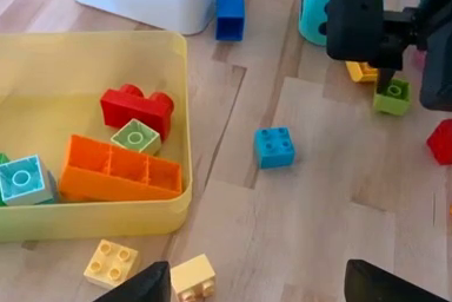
Seen from in front of a backlit sign showing this photo, does the red block at (x=125, y=105) appear to the right or left of the small yellow block at (x=193, y=275)?

left

Listing them left to right as the camera sees them, which should I name first, the red block at (x=125, y=105) or the blue block at (x=274, y=148)?

the red block

If the photo were read like a map with north at the top, which of the blue block at (x=274, y=148) or the small yellow block at (x=193, y=275) would be further north?

the blue block

Which side of the small yellow block at (x=193, y=275) would I tap, right or left as seen in the image, to move it farther from the blue block at (x=274, y=148)?

right

